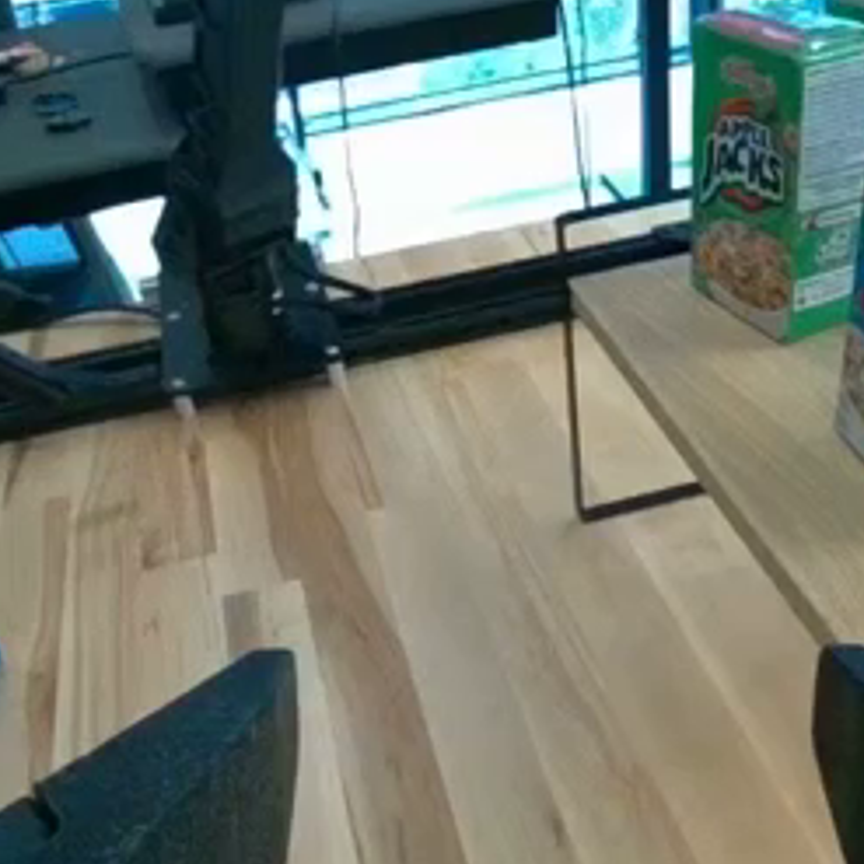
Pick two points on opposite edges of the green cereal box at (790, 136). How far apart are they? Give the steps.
Actual size ≈ 13.0 cm
Opposite edges: (790, 5), (790, 337)
Size in the image = 337 - 5 = 332 px
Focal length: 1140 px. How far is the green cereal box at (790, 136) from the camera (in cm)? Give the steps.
Depth = focal length * actual size / size in the image = 1140 * 13.0 / 332 = 44.6 cm
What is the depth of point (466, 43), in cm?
112.7
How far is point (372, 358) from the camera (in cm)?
82.2
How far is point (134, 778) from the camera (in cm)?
7.7
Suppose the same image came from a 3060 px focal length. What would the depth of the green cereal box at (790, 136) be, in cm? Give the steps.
Depth = focal length * actual size / size in the image = 3060 * 13.0 / 332 = 119.8 cm
